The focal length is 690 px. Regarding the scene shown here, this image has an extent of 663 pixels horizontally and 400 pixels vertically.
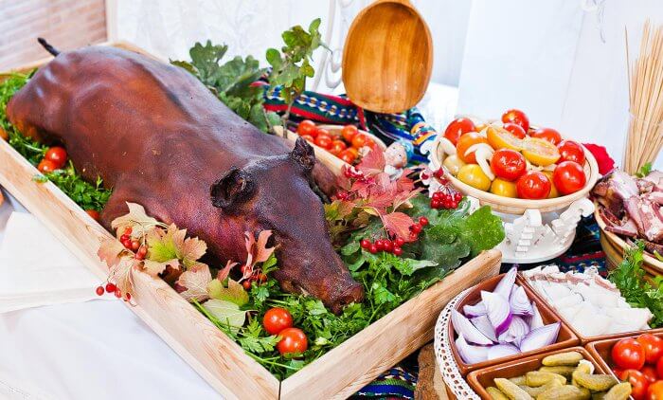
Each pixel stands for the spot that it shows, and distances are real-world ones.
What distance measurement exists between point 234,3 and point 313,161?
1.47 meters

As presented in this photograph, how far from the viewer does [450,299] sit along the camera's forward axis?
1.21 metres

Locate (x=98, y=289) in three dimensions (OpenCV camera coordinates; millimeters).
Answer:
(-415, 160, 1232)

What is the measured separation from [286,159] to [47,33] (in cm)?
250

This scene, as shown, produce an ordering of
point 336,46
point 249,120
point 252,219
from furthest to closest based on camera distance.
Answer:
1. point 336,46
2. point 249,120
3. point 252,219

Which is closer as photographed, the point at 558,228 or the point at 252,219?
the point at 252,219

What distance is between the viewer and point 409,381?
3.89 feet

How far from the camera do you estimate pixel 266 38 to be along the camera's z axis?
2.54m

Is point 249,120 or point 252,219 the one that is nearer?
point 252,219

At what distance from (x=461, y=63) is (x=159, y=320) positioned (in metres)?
1.47

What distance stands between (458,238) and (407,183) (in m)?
0.15

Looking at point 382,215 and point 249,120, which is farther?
point 249,120

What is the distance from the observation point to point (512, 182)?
1396 mm

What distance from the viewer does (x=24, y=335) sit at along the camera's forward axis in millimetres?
1294

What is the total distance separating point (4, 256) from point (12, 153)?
0.89ft

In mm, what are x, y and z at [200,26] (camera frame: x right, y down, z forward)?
(-512, -678, 2693)

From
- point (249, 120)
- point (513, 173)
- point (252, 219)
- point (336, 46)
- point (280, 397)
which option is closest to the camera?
point (280, 397)

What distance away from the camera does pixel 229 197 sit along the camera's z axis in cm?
114

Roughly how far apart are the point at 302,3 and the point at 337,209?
1266 mm

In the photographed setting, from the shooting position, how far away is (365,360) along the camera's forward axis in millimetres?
1097

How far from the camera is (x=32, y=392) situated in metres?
1.26

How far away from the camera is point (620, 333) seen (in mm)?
1075

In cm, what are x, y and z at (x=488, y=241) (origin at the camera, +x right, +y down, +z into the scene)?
(29, 8, 127)
